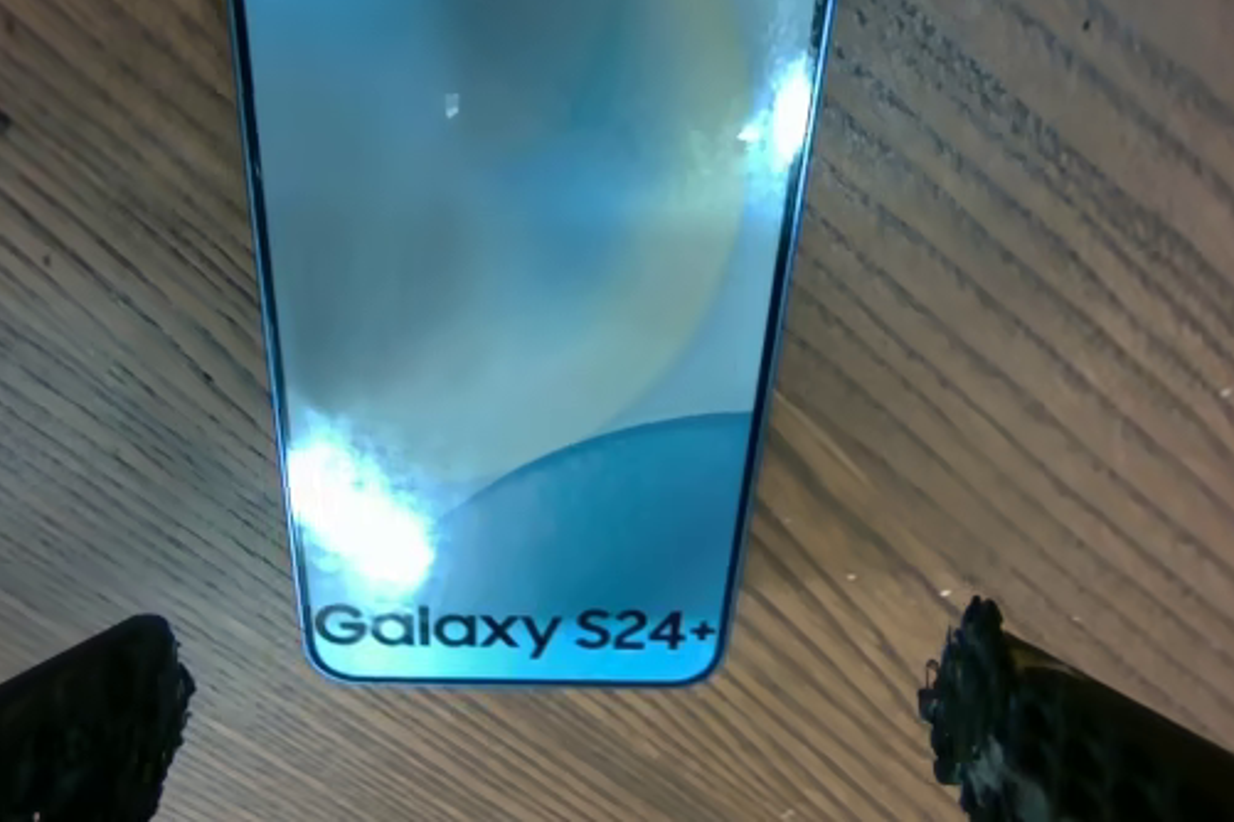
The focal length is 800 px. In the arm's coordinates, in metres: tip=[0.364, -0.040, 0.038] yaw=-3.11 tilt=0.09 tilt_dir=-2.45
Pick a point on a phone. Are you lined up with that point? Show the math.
Phone: pixel (530, 99)
Going straight down, the gripper lands at: (552, 500)
Error right in the picture ~ -0.002 m
Error up in the picture ~ 0.061 m
Picture right, in the arm's axes = (cos(yaw), sin(yaw)) = (cos(-3.11), sin(-3.11)) = (-1.000, -0.032)
Picture up, in the arm's axes = (-sin(yaw), cos(yaw)) = (0.032, -1.000)
Move = error right * picture right + error up * picture up = -0.002 * (-1.000, -0.032) + 0.061 * (0.032, -1.000) = (0.004, -0.061) m
Target = tip + move = (0.364, -0.040) + (0.004, -0.061) = (0.368, -0.101) m
Distance to move = sqrt(0.004**2 + (-0.061)**2) = 0.061 m
Lined up (within 0.02 m)? 0.061 >= 0.02, so no
